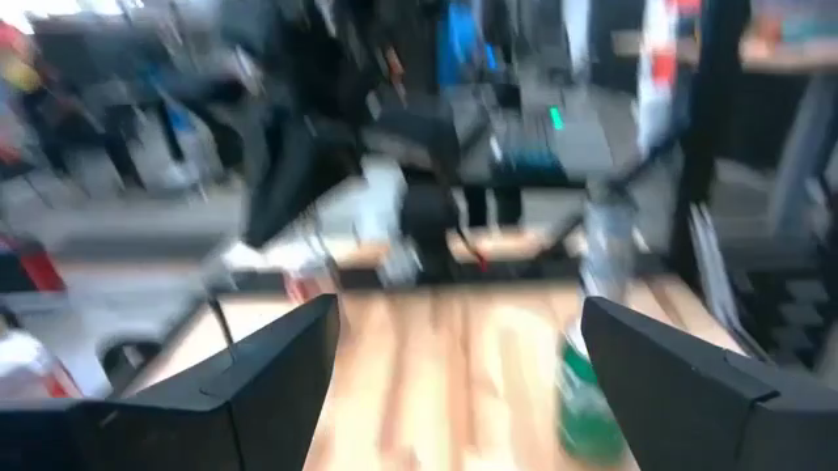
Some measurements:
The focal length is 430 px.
Operator: how much do we shift the wrist sideways to center the fingers on the green can
Roughly is fine.
Robot: Right: 13 cm
Operator: How much higher or lower than the tool line is the green can, as seen by the wrist camera? Roughly is fine.
Robot: Down: 23 cm
Operator: Along the approach axis, how far is the green can ahead of the jaws? Roughly is fine.
Robot: 18 cm
